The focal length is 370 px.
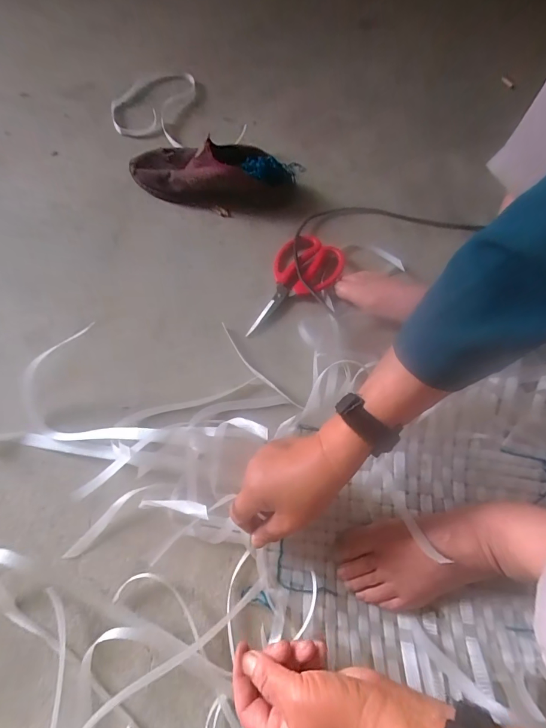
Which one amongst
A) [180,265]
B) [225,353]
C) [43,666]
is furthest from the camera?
[180,265]

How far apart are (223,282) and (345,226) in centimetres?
22.5

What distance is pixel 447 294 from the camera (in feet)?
0.91

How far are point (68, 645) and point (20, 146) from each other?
71.5cm

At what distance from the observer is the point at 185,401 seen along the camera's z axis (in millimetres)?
442

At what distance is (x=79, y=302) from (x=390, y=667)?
0.54 metres

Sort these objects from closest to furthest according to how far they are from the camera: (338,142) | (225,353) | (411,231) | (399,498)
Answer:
(399,498), (225,353), (411,231), (338,142)

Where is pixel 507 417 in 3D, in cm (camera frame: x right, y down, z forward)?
(26.9, 6.1, 43.0)

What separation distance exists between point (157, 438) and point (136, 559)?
12.2 centimetres

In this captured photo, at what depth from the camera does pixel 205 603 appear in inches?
14.12

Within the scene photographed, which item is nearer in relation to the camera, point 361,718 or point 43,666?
point 361,718

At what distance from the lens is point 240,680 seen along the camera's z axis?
29.9 cm

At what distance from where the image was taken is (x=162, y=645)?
31.3cm

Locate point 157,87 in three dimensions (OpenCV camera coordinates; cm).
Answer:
(-20.7, -49.4, 67.0)

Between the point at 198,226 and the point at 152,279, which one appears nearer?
the point at 152,279

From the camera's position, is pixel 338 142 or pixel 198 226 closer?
pixel 198 226

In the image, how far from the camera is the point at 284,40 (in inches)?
28.65

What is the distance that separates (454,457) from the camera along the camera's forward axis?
45.4cm

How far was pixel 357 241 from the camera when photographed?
58.9cm

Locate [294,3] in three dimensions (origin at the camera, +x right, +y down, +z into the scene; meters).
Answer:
(0.038, -0.629, 0.655)

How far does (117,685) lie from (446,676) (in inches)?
11.17

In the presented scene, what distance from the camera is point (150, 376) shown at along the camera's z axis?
45.5 cm

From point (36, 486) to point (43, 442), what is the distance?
0.147ft
